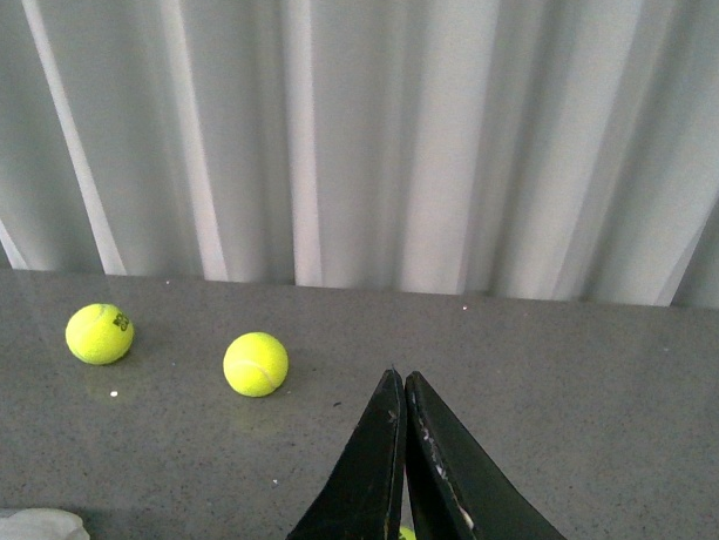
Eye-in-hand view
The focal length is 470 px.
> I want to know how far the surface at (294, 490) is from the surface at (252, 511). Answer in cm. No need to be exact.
4 cm.
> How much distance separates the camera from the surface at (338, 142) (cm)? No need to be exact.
58 cm.
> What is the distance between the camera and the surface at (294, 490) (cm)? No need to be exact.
41 cm.
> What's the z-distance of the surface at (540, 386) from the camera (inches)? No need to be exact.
21 in.
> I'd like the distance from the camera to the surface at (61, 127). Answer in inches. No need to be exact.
23 in.
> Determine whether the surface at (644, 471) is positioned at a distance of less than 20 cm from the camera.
No.
